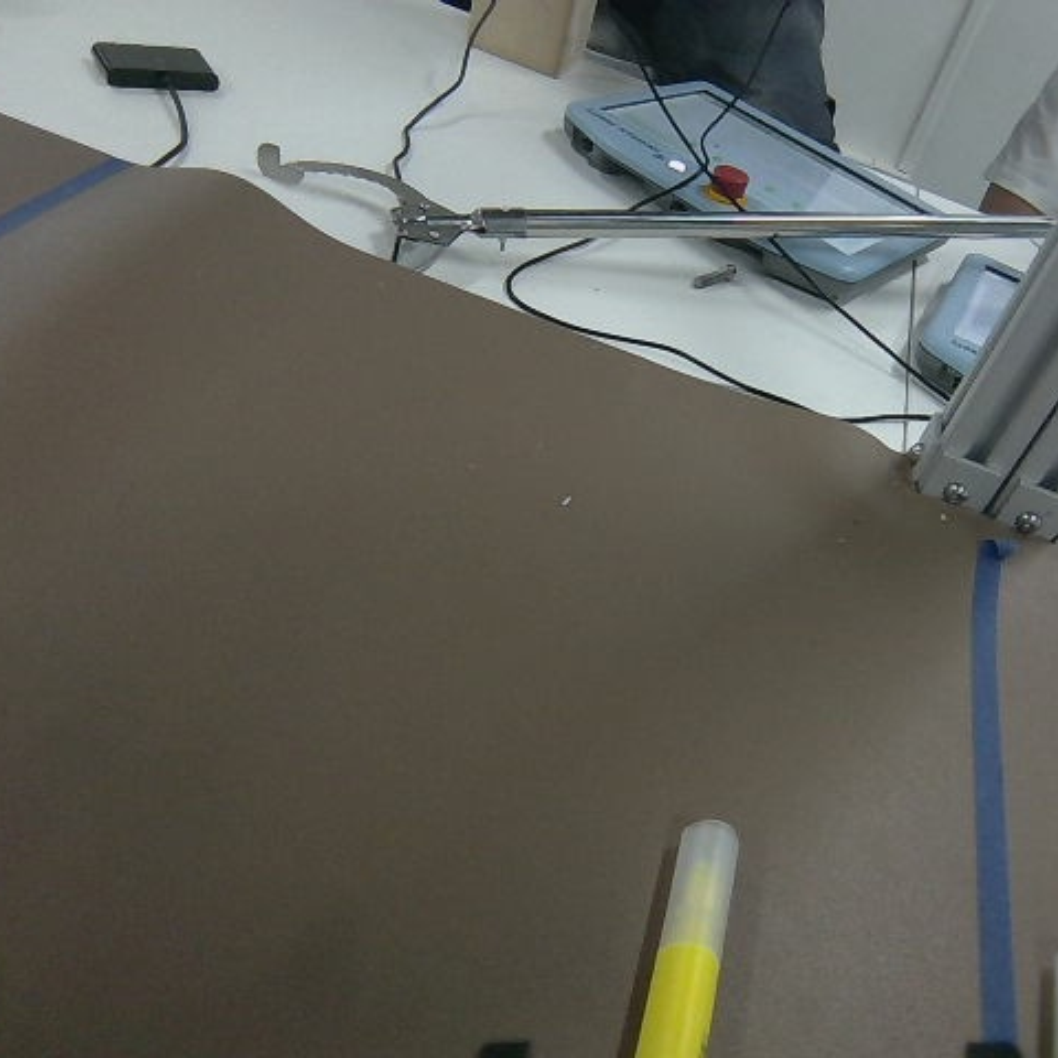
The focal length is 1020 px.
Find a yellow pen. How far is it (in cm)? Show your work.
Location: (679, 1012)
Edge pixels: (661, 935), (722, 947)
Size in pixels = √((722 − 661)² + (947 − 935)²) = 62 px
Real size ≈ 1.5 cm
Depth = focal length × real size / size in pixels = 1020 × 1.5 / 62 = 24.7 cm
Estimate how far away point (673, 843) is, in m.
0.277
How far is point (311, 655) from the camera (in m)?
0.286
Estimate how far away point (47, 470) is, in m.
0.305
